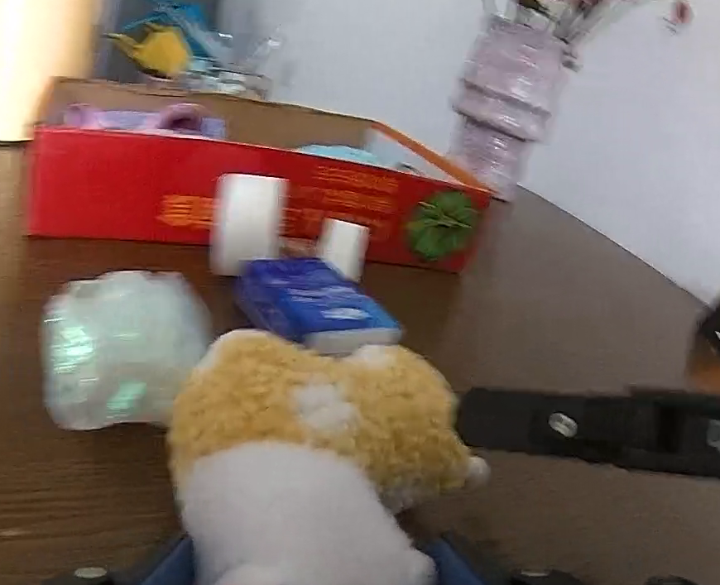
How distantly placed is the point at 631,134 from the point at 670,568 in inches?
30.61

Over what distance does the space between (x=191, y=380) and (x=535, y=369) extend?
25.7cm

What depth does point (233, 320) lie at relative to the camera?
0.315 meters

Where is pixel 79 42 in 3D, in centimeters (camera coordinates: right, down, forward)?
(-26.1, -25.1, 52.1)

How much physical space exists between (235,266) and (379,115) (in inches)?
50.81

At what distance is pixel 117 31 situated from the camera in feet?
9.048

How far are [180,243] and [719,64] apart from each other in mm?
756

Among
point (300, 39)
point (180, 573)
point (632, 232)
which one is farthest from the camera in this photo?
point (300, 39)

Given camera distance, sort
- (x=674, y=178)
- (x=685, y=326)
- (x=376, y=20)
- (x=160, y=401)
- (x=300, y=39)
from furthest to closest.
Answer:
(x=300, y=39) → (x=376, y=20) → (x=674, y=178) → (x=685, y=326) → (x=160, y=401)

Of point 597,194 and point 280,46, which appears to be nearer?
point 597,194

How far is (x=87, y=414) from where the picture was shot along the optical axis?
0.184 meters

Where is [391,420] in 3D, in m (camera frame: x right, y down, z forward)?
(0.009, 0.037, 0.178)

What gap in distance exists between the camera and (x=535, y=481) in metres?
0.263

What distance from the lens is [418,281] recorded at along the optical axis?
44.6 centimetres

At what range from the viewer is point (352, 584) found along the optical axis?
0.368 ft

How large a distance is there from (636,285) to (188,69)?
87.28 inches

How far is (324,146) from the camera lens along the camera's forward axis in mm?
603

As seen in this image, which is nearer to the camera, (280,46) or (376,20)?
(376,20)

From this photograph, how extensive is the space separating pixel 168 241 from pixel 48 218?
79mm

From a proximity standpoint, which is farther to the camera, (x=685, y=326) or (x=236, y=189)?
(x=685, y=326)

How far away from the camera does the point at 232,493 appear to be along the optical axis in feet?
0.437

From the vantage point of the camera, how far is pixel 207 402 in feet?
0.521

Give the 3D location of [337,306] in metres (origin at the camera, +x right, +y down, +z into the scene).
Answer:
(-0.011, 0.007, 0.304)
